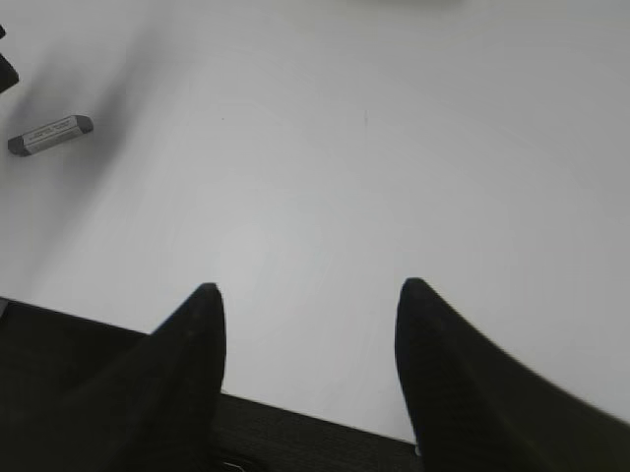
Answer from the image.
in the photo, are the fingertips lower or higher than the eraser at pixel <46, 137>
lower

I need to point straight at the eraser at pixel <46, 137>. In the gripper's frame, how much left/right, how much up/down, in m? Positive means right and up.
[-0.213, -0.032]

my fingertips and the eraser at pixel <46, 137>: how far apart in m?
0.369

